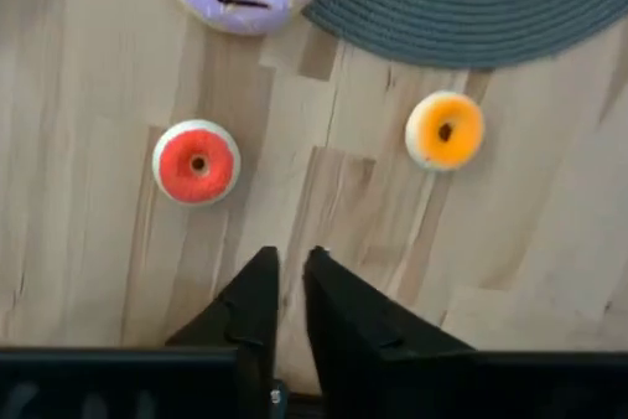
Query: For my lab report, what is the width of the small orange-iced donut at (446, 119)? Roughly is fine.
Result: 5 centimetres
Query: Work out how far the small orange-iced donut at (446, 119) is from the camera's viewpoint. Roughly is fine.
Result: 25 centimetres
